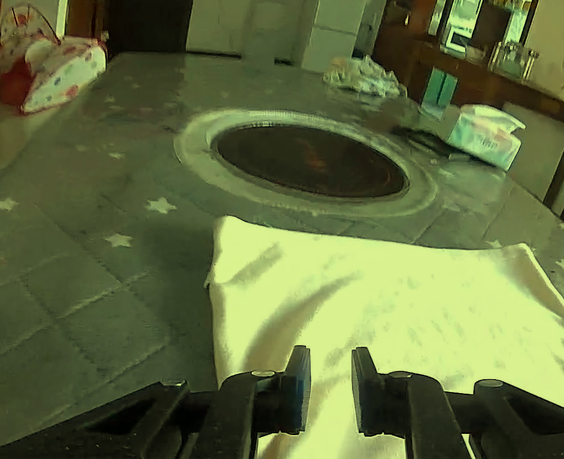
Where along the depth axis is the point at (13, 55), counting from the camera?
Around 264.6 cm.

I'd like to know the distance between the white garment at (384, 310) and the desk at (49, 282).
Best guess: 21.6 cm.

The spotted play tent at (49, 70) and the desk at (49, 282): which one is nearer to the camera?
The desk sits closer.

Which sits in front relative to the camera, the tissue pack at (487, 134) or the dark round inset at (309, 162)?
The dark round inset is closest.

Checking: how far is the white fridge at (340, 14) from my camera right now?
Looks like 364.5 cm.

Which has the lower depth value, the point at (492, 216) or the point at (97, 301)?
Should be the point at (97, 301).

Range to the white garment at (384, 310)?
The white garment at (384, 310) sits about 25.5 cm away.

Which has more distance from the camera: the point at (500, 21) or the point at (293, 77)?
I think the point at (500, 21).

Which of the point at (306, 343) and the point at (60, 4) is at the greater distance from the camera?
The farther one is the point at (60, 4).

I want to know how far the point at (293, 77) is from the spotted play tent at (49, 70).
Approximately 230.2 cm.

